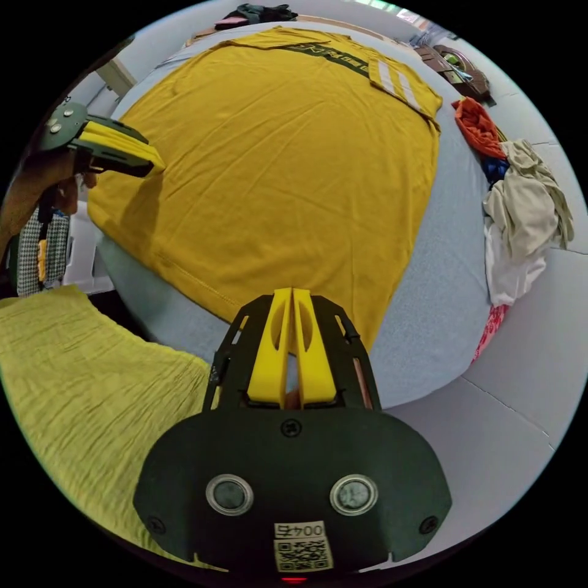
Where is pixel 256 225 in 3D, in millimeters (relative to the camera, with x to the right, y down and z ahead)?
(-50, -95, 207)

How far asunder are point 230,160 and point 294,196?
0.112 meters

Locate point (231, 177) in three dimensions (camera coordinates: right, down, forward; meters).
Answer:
(-0.088, -0.167, 0.192)

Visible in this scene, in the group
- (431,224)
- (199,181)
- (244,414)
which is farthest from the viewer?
(431,224)

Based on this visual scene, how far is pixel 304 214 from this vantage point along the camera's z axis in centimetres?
21.2

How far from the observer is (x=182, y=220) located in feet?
0.629

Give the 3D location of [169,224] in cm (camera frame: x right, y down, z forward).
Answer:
(-17.6, -10.4, 19.0)

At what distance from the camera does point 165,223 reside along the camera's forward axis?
188 mm

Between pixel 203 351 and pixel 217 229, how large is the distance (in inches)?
6.74

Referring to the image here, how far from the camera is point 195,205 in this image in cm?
19.1

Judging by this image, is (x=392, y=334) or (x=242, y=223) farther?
(x=392, y=334)

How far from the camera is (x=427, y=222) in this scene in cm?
23.8

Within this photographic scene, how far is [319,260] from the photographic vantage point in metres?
0.223

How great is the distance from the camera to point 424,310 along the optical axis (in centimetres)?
26.1

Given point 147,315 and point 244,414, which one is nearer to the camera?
point 244,414

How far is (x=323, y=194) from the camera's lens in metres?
0.211

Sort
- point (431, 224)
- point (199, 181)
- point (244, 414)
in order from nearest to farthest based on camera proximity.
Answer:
point (244, 414), point (199, 181), point (431, 224)

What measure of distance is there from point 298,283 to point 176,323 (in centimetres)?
18.4

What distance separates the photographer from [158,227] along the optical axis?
0.614 ft

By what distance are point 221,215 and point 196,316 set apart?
142mm

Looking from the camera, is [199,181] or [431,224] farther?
[431,224]

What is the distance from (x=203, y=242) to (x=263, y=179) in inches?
4.61

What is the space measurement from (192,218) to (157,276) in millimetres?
97
